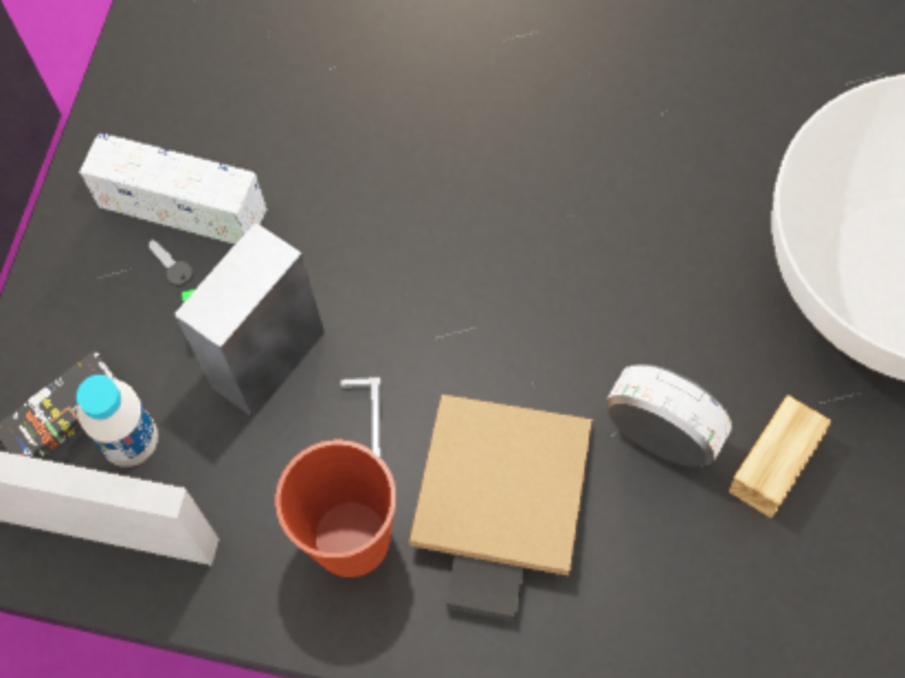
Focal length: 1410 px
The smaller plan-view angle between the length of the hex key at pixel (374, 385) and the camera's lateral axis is 88 deg.
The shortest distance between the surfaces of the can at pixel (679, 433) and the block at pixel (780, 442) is 18 millimeters.
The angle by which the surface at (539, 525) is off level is 8 deg.
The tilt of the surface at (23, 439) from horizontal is 1 deg.
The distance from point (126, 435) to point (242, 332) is 129 millimeters.
